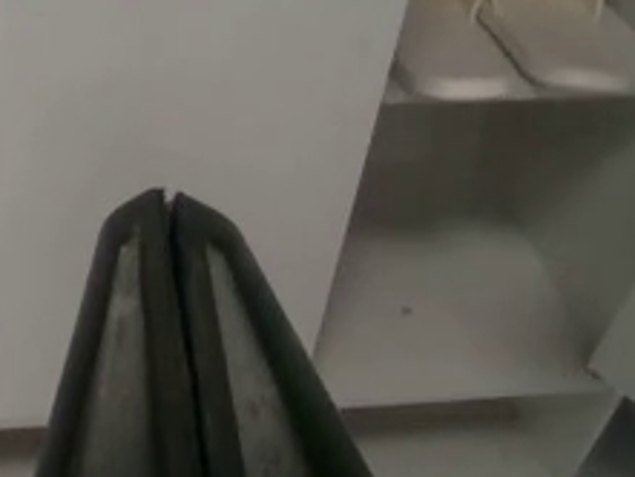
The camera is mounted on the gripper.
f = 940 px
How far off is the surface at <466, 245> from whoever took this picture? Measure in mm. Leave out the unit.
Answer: 892
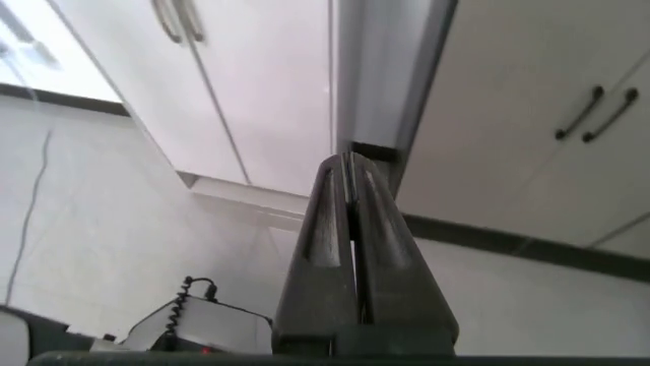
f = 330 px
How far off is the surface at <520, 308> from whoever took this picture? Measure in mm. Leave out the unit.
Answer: 1018
